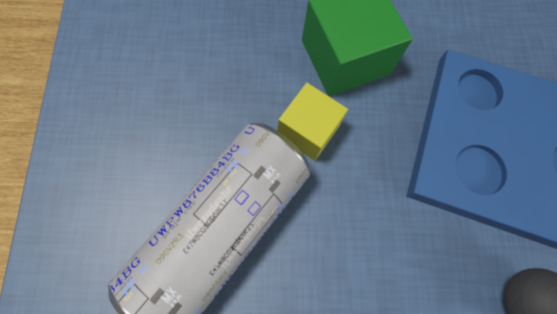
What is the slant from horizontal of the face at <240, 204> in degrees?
15
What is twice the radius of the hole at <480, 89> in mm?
33
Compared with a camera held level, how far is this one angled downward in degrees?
74
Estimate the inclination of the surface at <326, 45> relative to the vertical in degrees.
2
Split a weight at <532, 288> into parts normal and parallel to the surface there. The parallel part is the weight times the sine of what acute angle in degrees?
51
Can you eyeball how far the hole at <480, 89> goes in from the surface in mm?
9
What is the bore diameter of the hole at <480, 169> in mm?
35
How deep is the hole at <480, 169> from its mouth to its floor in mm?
6
